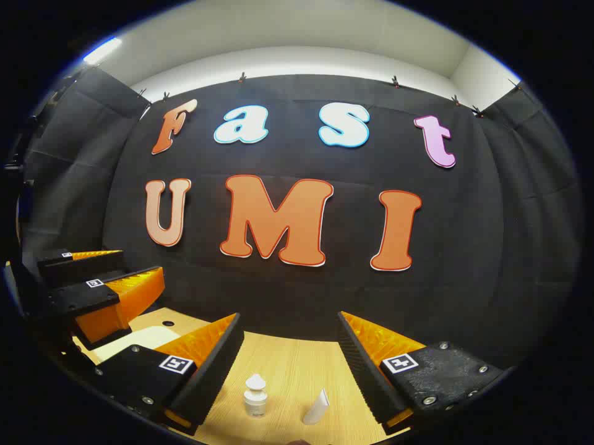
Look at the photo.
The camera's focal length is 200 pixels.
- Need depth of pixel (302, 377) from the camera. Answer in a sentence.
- Pixel (302, 377) lies at roughly 0.416 meters from the camera.
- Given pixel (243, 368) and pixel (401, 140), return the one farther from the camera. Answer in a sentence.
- Of pixel (243, 368) and pixel (401, 140), the one sitting further away is pixel (401, 140).
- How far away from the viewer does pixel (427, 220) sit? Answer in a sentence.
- The camera sees pixel (427, 220) at a depth of 0.592 meters.
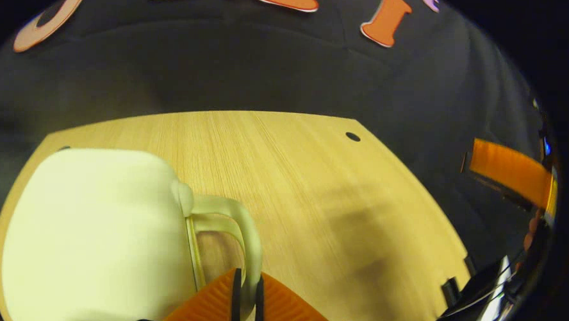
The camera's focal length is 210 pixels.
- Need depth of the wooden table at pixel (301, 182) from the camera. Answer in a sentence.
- The wooden table at pixel (301, 182) lies at roughly 0.420 meters from the camera.
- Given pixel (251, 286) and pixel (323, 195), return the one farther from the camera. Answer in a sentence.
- Of pixel (251, 286) and pixel (323, 195), the one sitting further away is pixel (323, 195).
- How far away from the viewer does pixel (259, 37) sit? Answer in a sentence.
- The camera sees pixel (259, 37) at a depth of 0.415 meters.
